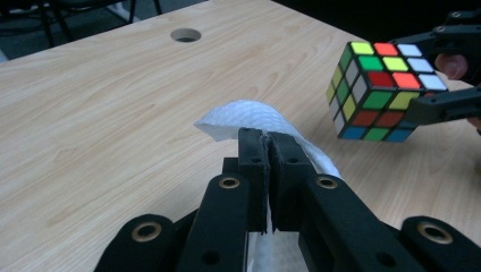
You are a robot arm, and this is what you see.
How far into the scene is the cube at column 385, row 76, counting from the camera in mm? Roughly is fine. 165 millimetres
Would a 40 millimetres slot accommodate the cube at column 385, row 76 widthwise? No
